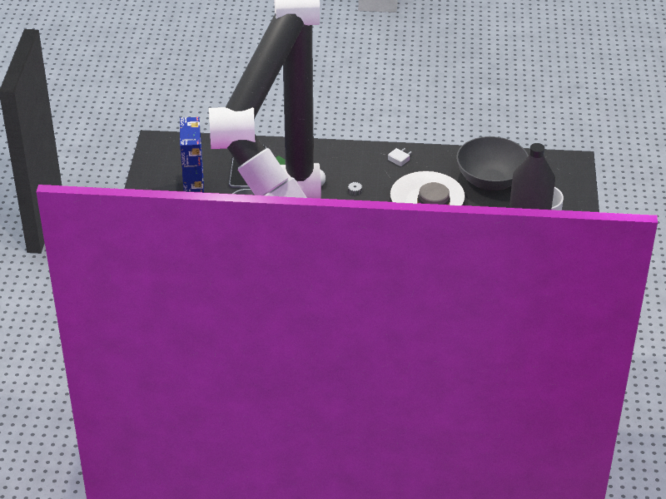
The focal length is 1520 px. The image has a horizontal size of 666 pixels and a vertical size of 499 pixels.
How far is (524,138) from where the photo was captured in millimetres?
5160

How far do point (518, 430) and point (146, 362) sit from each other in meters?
0.752

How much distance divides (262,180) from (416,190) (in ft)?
2.209

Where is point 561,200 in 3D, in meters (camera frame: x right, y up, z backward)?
(0.497, 0.106, -3.301)

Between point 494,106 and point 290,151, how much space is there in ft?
7.488

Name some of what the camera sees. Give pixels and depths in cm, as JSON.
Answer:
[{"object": "plug", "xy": [399, 156], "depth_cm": 353.3}]

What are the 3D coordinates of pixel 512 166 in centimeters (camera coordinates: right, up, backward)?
(41.5, 19.2, -350.8)

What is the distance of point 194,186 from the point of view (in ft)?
11.061

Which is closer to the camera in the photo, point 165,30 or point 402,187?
point 402,187

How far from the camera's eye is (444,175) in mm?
3475

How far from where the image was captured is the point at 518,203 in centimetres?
314.2

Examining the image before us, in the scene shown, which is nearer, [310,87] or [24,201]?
[310,87]

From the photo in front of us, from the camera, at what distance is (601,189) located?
4957 mm

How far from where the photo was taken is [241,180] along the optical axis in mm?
3482

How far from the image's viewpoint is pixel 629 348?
286.1 cm

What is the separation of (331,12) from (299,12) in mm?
2873

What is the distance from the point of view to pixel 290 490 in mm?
3211

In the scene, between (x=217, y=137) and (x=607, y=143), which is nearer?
(x=217, y=137)
